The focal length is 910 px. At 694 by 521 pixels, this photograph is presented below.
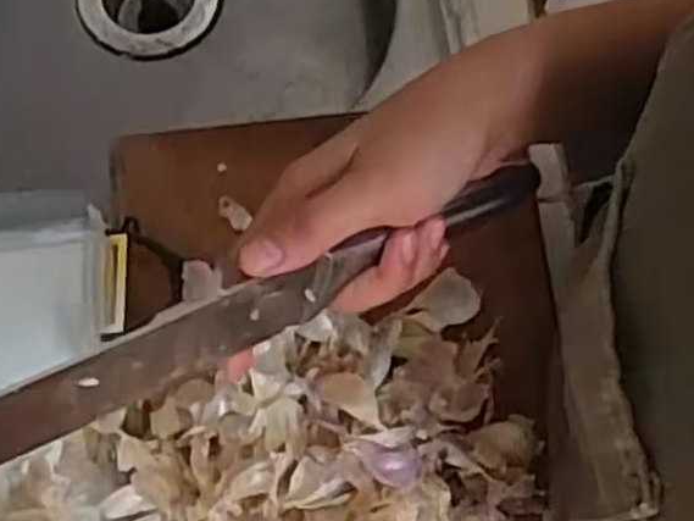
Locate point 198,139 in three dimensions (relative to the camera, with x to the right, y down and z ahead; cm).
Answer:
(-8.1, -6.5, 50.8)

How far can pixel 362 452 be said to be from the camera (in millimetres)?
380

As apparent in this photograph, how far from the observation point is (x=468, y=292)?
0.467m

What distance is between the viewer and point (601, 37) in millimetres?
368

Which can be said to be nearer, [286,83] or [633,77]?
[633,77]

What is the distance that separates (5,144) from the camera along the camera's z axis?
0.641 metres

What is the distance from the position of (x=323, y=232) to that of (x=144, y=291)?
17.3 centimetres

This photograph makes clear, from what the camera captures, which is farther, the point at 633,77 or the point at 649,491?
the point at 633,77

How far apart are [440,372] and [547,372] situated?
0.059m

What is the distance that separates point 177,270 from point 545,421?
0.669 ft

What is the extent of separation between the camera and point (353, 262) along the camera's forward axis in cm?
35.9

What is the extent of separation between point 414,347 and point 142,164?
18.1 cm

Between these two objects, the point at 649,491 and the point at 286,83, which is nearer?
the point at 649,491

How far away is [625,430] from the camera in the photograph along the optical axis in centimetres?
28.5

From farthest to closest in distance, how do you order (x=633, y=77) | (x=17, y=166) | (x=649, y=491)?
(x=17, y=166)
(x=633, y=77)
(x=649, y=491)

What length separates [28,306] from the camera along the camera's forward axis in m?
0.505

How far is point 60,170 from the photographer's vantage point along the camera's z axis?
25.99 inches

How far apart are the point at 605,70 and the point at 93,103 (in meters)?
0.410

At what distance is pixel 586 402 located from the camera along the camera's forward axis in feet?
1.007

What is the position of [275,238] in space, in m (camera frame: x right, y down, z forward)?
(-0.025, -0.007, 0.325)

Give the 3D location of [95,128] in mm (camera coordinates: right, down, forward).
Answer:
(-178, -92, 663)

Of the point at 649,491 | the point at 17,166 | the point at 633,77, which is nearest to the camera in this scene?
the point at 649,491

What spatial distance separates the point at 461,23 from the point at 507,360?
22.2 cm
